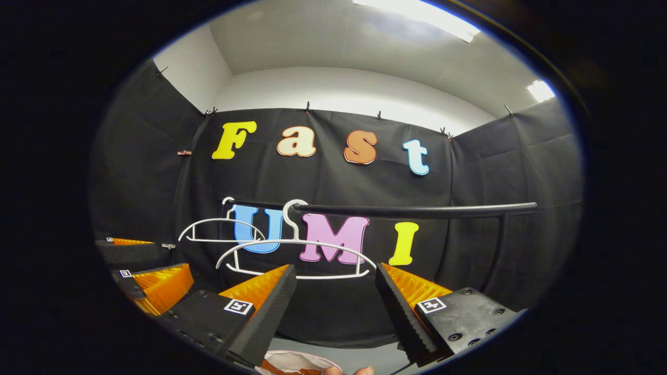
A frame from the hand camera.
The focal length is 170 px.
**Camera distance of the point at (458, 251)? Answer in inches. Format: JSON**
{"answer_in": 30.8}

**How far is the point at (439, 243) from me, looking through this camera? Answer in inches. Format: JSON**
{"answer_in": 34.4}

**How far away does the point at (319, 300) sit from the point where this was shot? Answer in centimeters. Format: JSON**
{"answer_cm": 72.3}

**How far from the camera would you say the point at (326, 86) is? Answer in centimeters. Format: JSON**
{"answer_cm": 140.0}

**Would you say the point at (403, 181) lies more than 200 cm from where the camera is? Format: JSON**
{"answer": false}

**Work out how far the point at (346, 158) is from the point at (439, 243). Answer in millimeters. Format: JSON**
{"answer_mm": 866}

